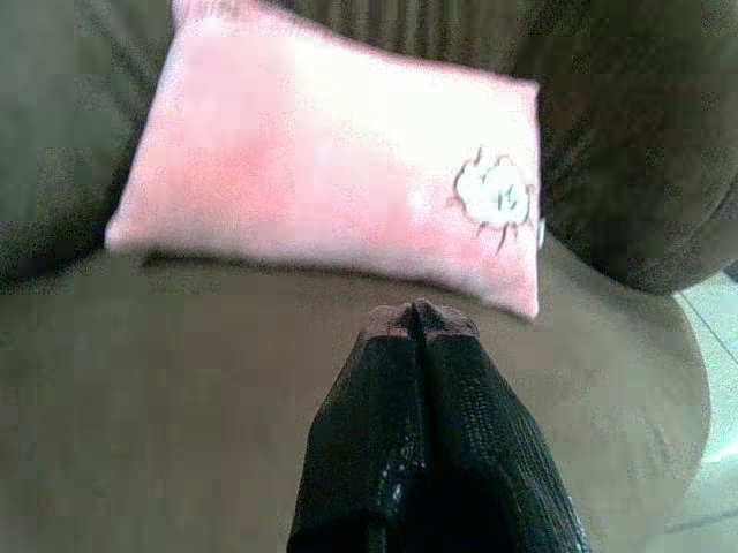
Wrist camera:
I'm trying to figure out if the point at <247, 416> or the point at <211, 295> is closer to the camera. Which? point at <247, 416>
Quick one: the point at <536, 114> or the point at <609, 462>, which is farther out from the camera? point at <536, 114>
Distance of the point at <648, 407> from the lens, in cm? 43.1
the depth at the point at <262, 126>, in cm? 39.6
